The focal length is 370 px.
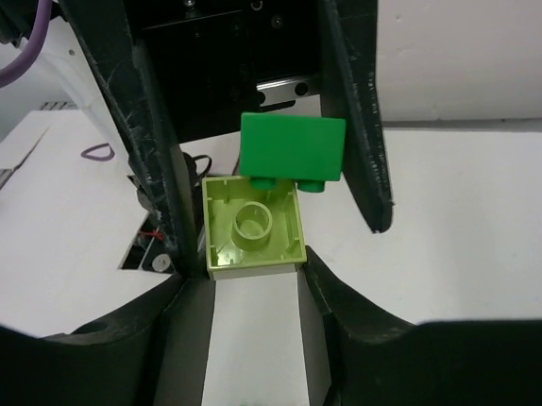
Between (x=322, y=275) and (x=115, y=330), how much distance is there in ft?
0.192

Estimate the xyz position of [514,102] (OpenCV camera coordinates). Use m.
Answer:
(0.453, -0.187, 0.688)

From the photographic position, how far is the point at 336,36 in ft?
0.377

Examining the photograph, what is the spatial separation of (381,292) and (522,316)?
163mm

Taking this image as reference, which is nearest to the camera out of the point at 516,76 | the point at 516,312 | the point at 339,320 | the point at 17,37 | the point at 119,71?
the point at 339,320

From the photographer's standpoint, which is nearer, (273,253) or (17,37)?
(273,253)

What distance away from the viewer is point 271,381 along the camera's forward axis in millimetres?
437

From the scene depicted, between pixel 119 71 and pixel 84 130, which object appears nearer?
pixel 119 71

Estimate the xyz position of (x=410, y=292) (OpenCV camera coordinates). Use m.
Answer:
(0.180, 0.115, 0.478)

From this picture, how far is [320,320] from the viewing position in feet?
0.258

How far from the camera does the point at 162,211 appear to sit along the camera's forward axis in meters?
0.107

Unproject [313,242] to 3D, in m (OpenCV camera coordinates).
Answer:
(0.062, 0.058, 0.553)

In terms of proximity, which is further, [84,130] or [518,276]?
[84,130]

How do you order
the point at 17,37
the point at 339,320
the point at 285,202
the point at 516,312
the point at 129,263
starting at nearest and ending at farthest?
1. the point at 339,320
2. the point at 285,202
3. the point at 17,37
4. the point at 516,312
5. the point at 129,263

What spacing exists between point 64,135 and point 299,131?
895mm

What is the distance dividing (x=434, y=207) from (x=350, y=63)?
19.52 inches

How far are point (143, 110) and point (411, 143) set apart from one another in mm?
614

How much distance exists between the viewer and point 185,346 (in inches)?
3.54

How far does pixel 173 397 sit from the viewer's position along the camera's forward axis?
79mm

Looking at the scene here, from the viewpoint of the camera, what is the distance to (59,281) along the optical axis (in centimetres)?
58.4

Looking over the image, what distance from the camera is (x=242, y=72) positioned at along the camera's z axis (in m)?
0.154

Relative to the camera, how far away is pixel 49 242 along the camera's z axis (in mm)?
646

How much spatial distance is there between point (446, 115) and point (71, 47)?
65.8 centimetres
